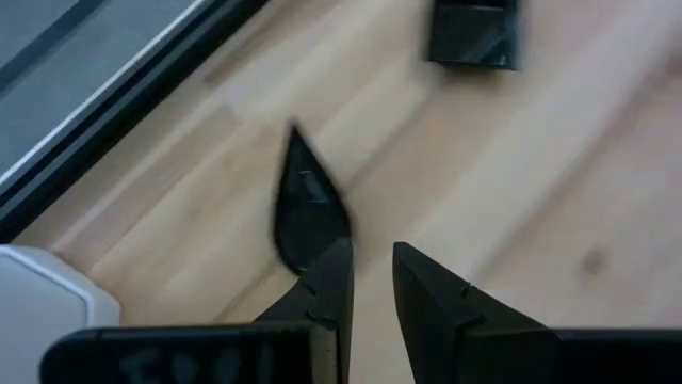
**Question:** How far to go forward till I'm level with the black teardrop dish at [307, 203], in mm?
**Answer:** 97 mm or so.

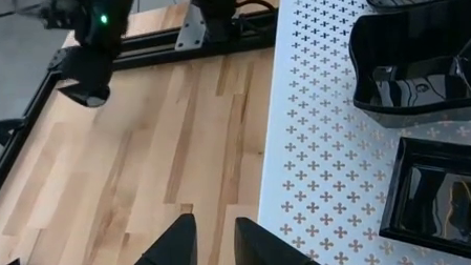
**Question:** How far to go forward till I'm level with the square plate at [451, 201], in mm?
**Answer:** 67 mm or so.

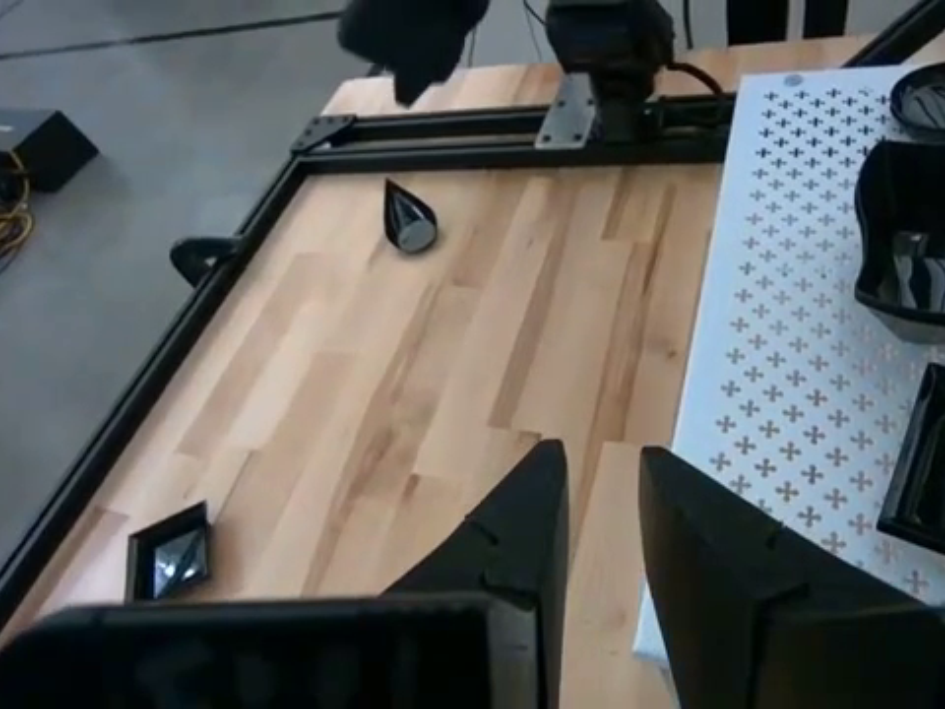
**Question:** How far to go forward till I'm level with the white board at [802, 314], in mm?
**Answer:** 160 mm or so.

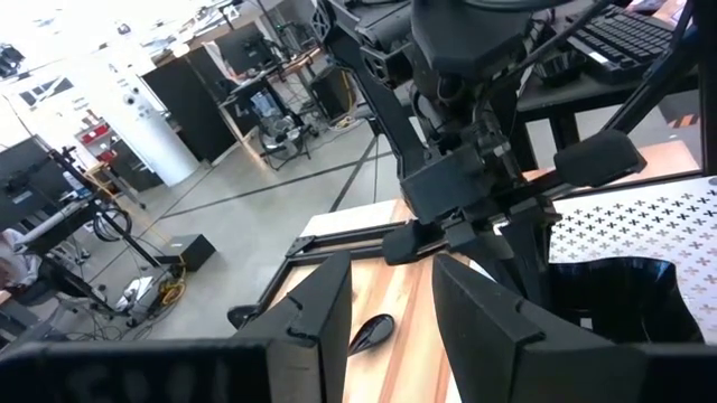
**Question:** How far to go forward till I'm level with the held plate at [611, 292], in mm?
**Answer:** 117 mm or so.

